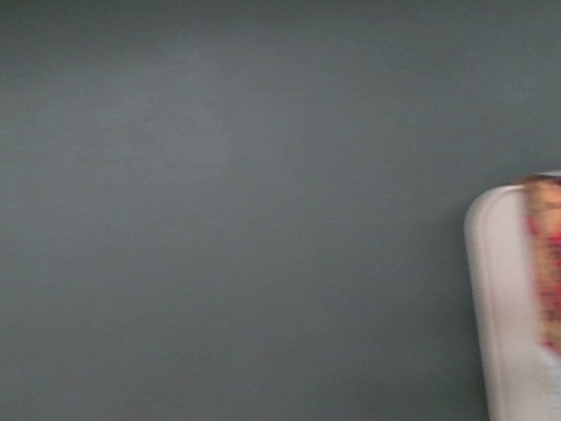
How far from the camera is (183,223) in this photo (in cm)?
54.7

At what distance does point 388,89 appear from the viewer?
0.529m

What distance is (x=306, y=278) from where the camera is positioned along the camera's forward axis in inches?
21.25

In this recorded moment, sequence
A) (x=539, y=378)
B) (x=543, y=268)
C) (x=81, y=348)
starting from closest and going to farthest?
(x=543, y=268) → (x=539, y=378) → (x=81, y=348)

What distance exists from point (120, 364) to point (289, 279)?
18.0 centimetres

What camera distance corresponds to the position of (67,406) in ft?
1.848

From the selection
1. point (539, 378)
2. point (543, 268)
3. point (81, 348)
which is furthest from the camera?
point (81, 348)

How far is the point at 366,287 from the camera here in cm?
53.5

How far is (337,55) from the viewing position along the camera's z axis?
0.531m

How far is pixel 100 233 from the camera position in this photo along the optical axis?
0.554 meters

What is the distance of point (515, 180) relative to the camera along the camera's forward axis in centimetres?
52.1

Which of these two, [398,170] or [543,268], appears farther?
[398,170]

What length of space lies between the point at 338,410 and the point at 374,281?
124 millimetres

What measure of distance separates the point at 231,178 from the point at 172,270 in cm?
10.0

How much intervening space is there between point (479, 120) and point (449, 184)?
2.27 inches

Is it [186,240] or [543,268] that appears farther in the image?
[186,240]

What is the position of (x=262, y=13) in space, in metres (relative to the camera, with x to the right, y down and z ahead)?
(-0.016, -0.168, 0.535)

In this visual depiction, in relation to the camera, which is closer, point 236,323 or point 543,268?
point 543,268

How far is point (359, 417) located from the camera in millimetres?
539

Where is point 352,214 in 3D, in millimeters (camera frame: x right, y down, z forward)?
(63, 5, 535)

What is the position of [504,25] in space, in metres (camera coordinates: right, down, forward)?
(0.182, -0.150, 0.519)

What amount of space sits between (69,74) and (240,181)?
0.604 ft

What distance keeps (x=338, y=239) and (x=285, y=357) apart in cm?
11.8
